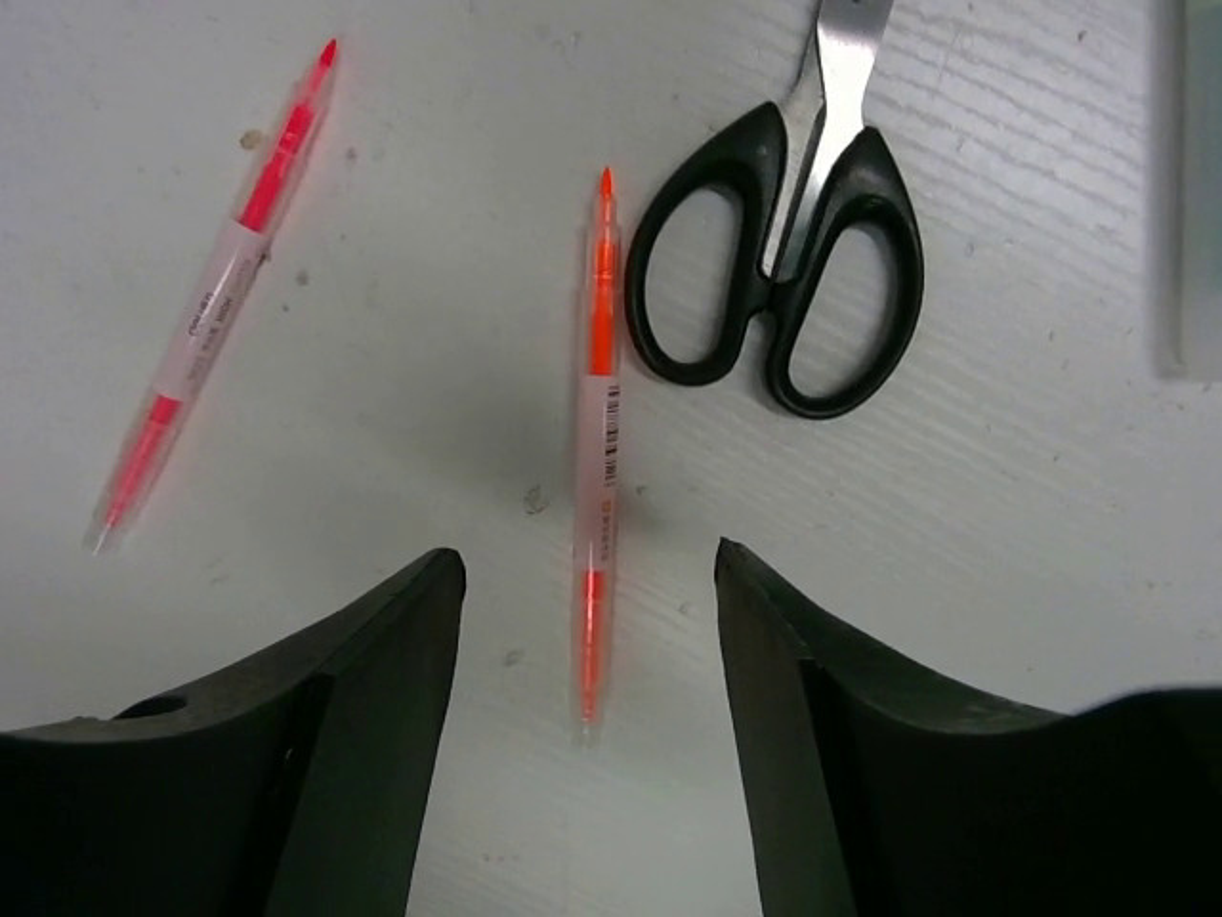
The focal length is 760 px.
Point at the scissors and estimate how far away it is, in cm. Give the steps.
Location: (795, 209)
Endpoints: (646, 210), (913, 210)
Apparent span = 913 - 646 = 267 px
Actual span ≈ 5.6 cm
Depth = focal length · actual span / apparent span = 760 · 5.6 / 267 = 15.9 cm
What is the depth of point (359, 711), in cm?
9.0
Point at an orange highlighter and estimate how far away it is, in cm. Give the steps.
Location: (596, 478)
Endpoints: (588, 742), (605, 171)
Apparent span = √((605 - 588)² + (742 - 171)²) = 571 px
Actual span ≈ 14.7 cm
Depth = focal length · actual span / apparent span = 760 · 14.7 / 571 = 19.6 cm
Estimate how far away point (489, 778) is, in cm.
21.5
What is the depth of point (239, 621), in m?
0.210
